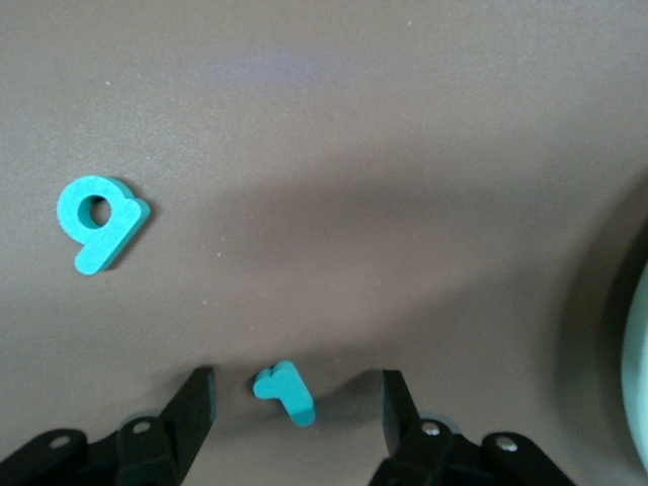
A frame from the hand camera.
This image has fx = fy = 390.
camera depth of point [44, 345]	5.7 inches
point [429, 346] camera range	6.1 inches
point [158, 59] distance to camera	5.2 inches
